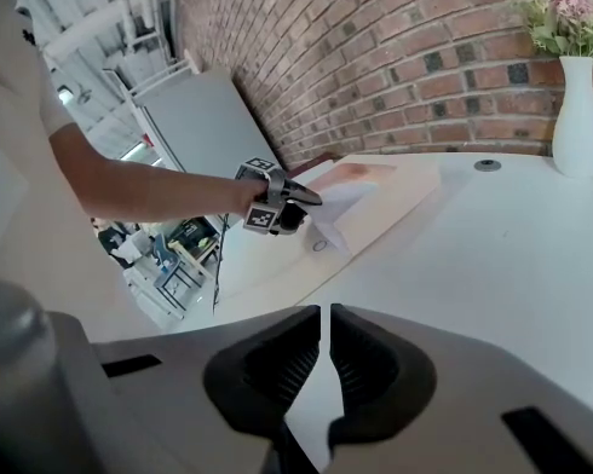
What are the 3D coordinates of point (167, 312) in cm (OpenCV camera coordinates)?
(-184.3, 110.4, 234.0)

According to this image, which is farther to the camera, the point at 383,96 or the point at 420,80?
the point at 383,96

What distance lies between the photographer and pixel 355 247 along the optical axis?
29.3cm

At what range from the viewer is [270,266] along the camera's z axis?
42.1 cm

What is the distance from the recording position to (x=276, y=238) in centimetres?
50.9

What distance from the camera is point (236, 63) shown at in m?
0.839

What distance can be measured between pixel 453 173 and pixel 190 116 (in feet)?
4.148

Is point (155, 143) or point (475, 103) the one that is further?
point (155, 143)

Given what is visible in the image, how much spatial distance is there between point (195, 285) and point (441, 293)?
9.599 ft

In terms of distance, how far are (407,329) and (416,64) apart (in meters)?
0.566

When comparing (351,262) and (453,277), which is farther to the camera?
(351,262)

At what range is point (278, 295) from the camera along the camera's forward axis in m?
0.337

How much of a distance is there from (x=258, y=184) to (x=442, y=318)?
36.9 centimetres

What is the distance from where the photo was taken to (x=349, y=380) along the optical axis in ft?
0.286

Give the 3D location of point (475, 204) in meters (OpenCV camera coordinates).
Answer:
(0.303, -0.046, 0.224)

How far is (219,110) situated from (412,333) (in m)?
1.297

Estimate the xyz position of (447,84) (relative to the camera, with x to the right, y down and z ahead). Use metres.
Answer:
(0.353, -0.360, 0.257)

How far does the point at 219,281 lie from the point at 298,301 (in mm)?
294

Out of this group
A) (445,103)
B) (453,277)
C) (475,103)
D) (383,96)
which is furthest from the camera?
(383,96)

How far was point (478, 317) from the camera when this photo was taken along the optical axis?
13.6 centimetres

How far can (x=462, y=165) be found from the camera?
0.994 ft

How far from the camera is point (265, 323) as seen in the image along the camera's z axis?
0.088 meters

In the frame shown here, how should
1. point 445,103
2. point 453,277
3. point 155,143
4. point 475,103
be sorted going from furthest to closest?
1. point 155,143
2. point 445,103
3. point 475,103
4. point 453,277
